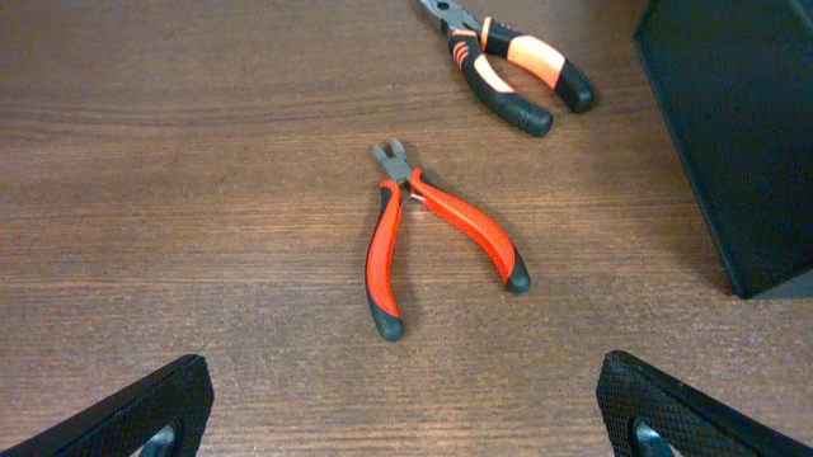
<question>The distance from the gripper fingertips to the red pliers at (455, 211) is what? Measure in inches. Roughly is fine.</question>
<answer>roughly 5 in</answer>
